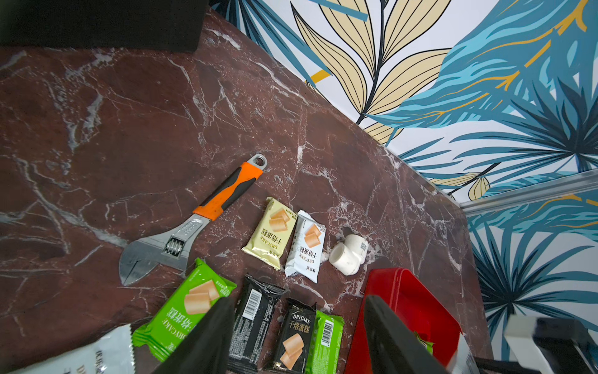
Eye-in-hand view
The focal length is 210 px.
claw tip to the green packet at (x=204, y=286) distance (centimetres): 16.1
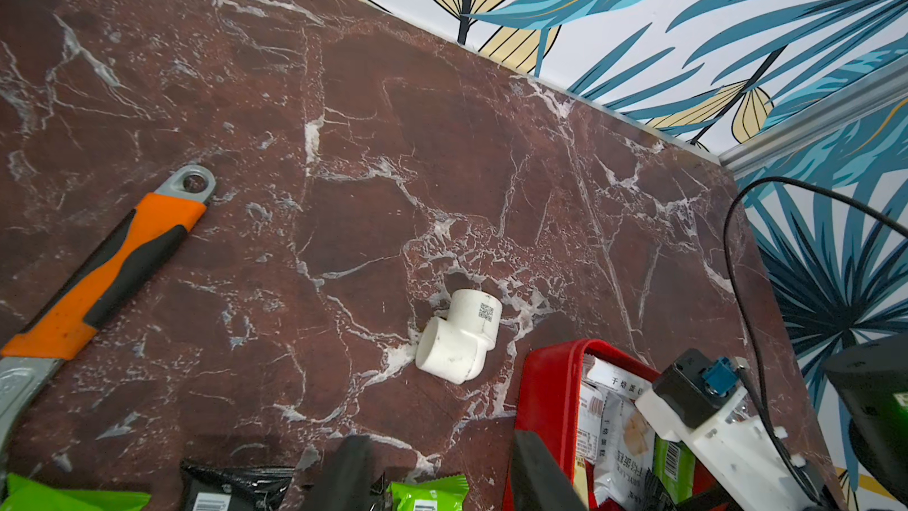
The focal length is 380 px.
claw tip to the white pipe elbow at (x=457, y=341) distance (centimetres): 15.2
